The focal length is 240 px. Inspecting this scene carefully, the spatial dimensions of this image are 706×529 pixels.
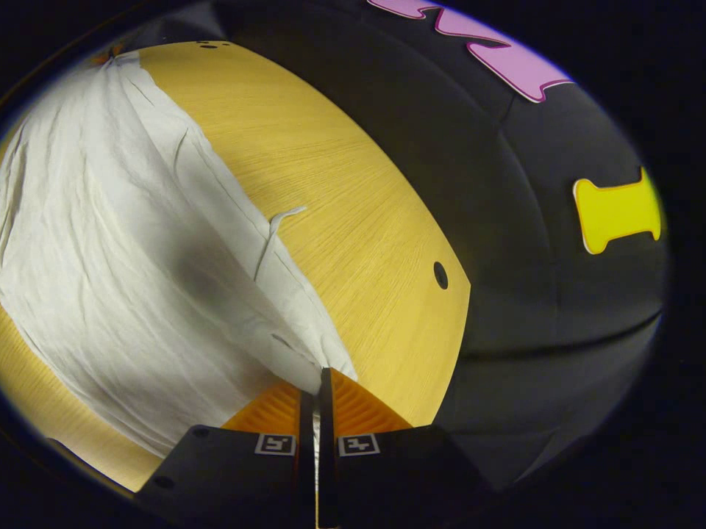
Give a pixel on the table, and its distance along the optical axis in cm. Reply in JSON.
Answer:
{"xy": [351, 198], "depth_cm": 28.9}

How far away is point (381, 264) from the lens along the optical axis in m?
0.28

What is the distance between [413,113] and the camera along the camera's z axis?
13.11 inches

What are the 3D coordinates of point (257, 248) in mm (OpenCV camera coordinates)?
(-67, -13, 156)

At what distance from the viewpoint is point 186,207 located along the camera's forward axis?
122 millimetres

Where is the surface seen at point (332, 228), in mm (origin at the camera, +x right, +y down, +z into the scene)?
(-21, -42, 243)

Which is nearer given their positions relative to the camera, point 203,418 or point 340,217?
point 203,418

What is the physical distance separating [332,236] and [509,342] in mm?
524

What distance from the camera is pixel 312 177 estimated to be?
0.26m

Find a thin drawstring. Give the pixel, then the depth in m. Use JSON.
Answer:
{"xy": [273, 228], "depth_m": 0.175}

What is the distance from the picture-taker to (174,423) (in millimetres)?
70

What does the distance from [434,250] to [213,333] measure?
384 millimetres

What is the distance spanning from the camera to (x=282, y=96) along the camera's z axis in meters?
0.30

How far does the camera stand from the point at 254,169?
0.650 feet

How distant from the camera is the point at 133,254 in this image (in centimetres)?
9.0

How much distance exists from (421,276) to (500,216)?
0.740 feet

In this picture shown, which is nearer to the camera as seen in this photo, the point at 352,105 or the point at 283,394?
the point at 283,394

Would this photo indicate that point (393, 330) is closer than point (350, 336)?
No

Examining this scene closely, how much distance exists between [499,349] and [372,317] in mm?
456
